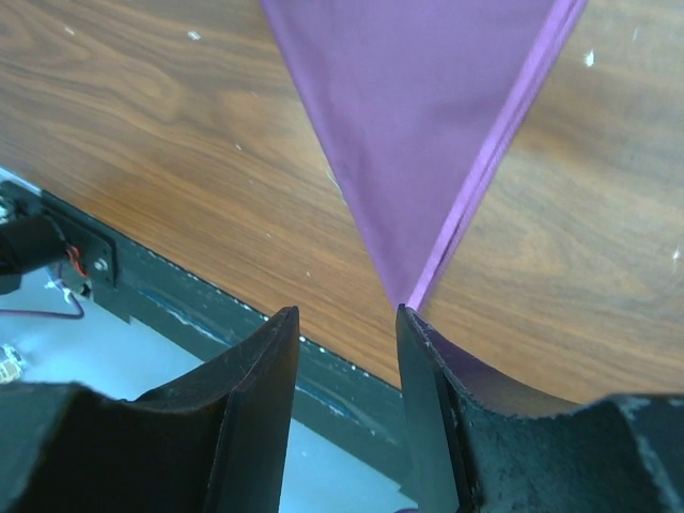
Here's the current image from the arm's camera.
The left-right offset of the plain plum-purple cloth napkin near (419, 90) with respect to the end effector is 4.5 centimetres right.
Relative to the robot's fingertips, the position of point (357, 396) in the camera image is lower.
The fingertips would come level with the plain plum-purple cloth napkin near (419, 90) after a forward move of 17.2 centimetres.
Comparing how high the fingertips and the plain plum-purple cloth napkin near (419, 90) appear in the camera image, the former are lower.
